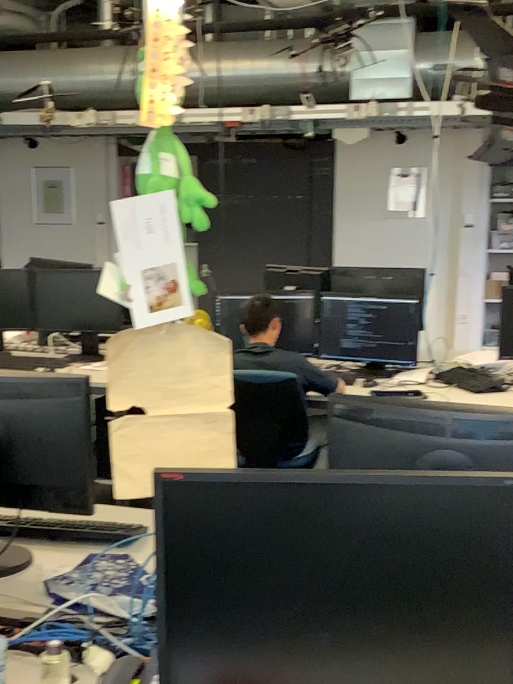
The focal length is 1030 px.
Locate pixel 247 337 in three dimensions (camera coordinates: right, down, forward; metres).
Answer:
(-0.04, -0.02, 4.76)

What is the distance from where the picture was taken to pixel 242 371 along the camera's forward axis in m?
4.73

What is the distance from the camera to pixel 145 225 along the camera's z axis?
5.26 ft

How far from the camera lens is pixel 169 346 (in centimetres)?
172

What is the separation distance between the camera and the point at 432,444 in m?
2.20

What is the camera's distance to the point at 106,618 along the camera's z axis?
2091 mm

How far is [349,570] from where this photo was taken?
5.03 feet

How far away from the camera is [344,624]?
1.54 metres

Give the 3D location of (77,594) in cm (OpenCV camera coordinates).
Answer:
(-39, 55, 222)

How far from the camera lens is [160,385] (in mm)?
1719

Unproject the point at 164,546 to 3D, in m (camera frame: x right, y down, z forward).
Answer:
(-0.14, 0.31, 1.55)

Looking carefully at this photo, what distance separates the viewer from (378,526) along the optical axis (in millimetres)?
1525
